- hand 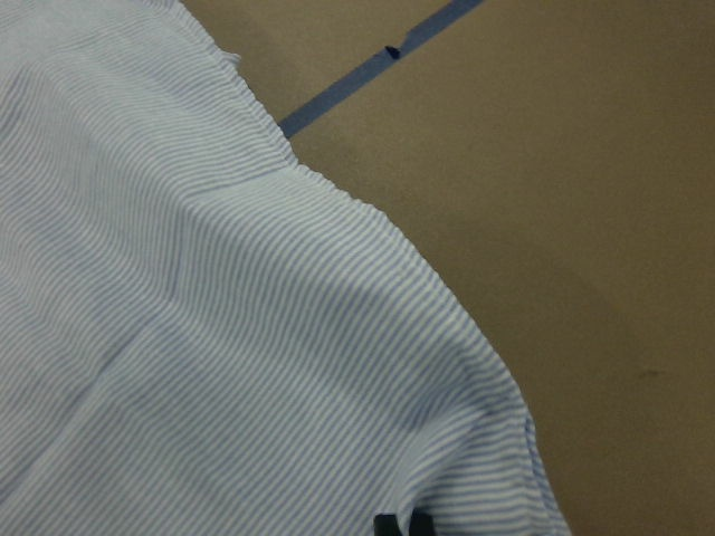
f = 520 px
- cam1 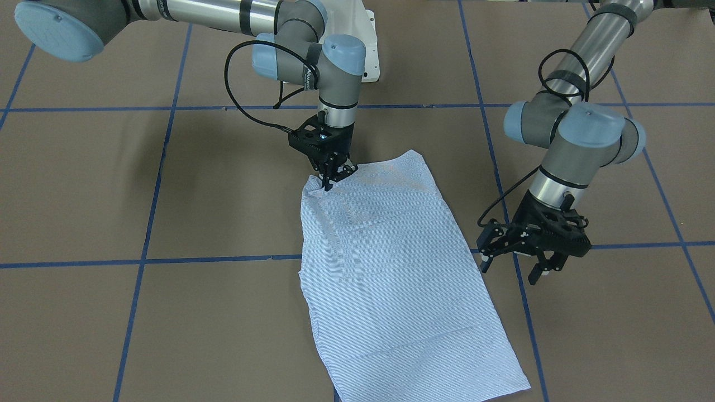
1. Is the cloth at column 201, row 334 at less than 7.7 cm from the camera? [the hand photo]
nope
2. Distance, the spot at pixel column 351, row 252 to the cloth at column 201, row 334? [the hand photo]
Looks like 6.3 cm.
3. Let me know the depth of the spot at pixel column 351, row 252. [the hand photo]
Somewhere near 15.8 cm.
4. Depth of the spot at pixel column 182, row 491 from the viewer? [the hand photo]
Depth: 16.4 cm.
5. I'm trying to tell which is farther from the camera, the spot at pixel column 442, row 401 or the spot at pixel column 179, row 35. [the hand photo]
The spot at pixel column 179, row 35, by depth.
